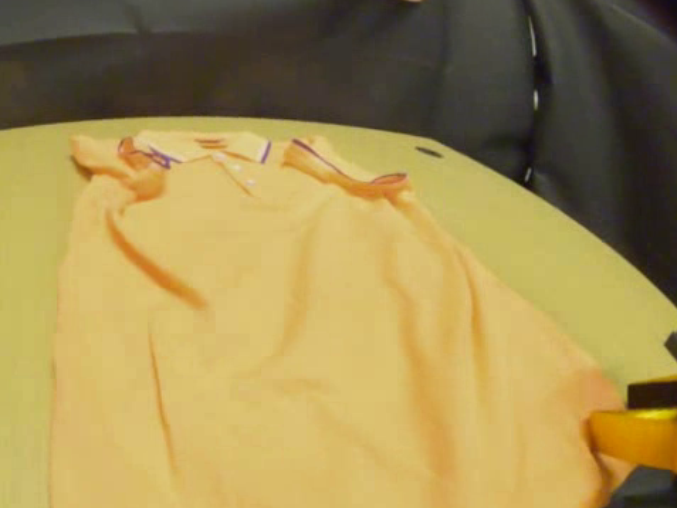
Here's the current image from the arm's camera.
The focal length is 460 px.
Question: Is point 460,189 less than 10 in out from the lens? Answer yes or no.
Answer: no

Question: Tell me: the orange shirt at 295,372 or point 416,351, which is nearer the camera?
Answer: the orange shirt at 295,372

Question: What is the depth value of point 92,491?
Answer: about 5.5 in

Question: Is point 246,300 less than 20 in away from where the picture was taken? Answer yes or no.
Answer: yes

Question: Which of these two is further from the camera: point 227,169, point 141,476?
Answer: point 227,169

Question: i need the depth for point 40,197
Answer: about 14.8 in

